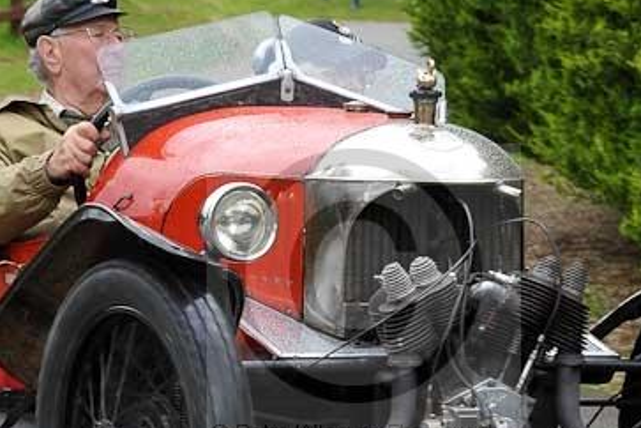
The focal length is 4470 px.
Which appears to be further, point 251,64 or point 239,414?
point 251,64

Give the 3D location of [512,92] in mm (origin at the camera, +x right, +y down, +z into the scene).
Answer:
(1017, -639, 23613)

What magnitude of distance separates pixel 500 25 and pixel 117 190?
1224cm

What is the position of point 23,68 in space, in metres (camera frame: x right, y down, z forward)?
(-3.03, -1.49, 45.71)

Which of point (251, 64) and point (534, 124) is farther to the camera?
point (534, 124)

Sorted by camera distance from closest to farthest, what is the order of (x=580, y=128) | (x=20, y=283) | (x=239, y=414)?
(x=239, y=414) → (x=20, y=283) → (x=580, y=128)

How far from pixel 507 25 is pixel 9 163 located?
1125cm

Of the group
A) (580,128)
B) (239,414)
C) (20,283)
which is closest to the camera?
(239,414)

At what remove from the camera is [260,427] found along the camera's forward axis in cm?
1183

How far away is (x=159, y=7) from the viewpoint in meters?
55.3

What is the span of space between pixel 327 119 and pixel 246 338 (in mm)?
1211

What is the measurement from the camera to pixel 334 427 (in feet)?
39.1

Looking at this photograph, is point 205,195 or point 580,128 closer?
point 205,195

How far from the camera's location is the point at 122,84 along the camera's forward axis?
13.3m

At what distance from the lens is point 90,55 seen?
45.8ft

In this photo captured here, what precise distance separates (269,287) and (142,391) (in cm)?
53

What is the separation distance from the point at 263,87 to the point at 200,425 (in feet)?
9.61

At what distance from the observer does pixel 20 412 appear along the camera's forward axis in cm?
1347

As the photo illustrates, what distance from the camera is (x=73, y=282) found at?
1256 centimetres

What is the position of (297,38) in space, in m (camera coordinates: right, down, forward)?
(-0.07, -0.55, 13.94)

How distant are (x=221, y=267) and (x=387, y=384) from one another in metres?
0.71

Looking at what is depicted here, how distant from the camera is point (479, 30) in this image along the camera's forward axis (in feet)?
83.9

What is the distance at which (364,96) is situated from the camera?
544 inches
